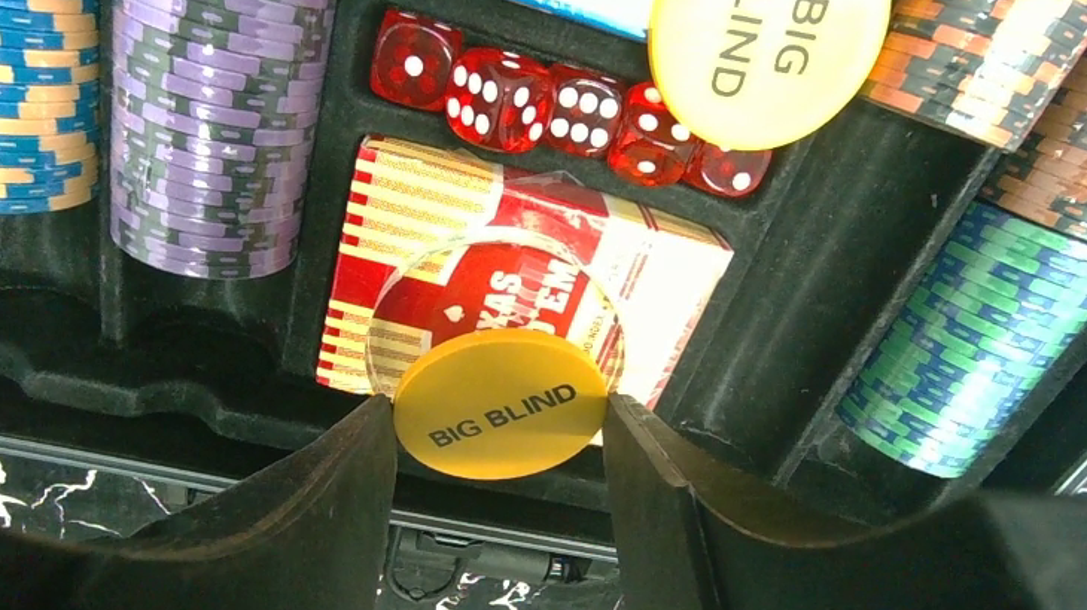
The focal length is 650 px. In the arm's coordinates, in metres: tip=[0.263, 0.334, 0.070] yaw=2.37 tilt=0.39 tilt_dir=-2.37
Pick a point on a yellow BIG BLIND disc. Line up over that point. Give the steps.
Yellow BIG BLIND disc: at (502, 392)
Spot straight below the gripper: (476, 399)
Offset right in the image ≈ 0.006 m
Offset up in the image ≈ 0.008 m
Image right, in the arm's axes = (cos(yaw), sin(yaw)) = (cos(2.37), sin(2.37)) = (-0.717, 0.697)
Image up, in the arm's axes = (-sin(yaw), cos(yaw)) = (-0.697, -0.717)
Move = offset right × image right + offset up × image up = 0.006 × (-0.717, 0.697) + 0.008 × (-0.697, -0.717) = (-0.010, -0.002) m
New position = tip + move = (0.263, 0.334) + (-0.010, -0.002) = (0.253, 0.332) m
Distance to move = √((-0.010)² + (-0.002)²) = 0.010 m
Lined up before moving (within 0.02 m)? 0.010 < 0.02, so yes
